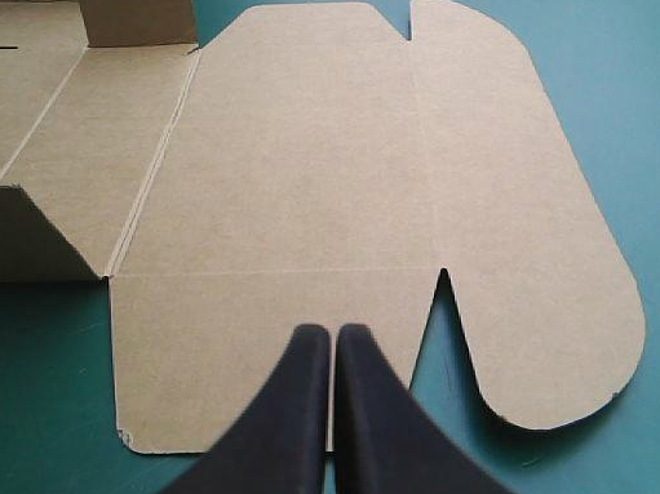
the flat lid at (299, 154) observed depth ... 435 millimeters
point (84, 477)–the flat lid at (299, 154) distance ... 241 millimeters
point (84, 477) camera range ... 275 millimeters
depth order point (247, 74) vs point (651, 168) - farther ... Point (247, 74)
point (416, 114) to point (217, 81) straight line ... 164 millimeters
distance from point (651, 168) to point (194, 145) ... 309 millimeters
